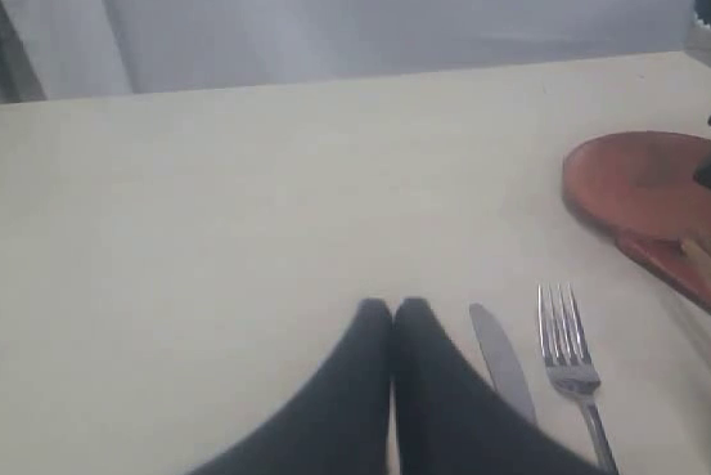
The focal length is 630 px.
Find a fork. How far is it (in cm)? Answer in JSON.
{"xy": [570, 370], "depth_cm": 34.0}
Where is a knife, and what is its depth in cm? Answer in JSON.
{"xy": [507, 373], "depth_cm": 34.1}
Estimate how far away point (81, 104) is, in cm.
66.8
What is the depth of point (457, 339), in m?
0.367
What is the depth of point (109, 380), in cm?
35.3
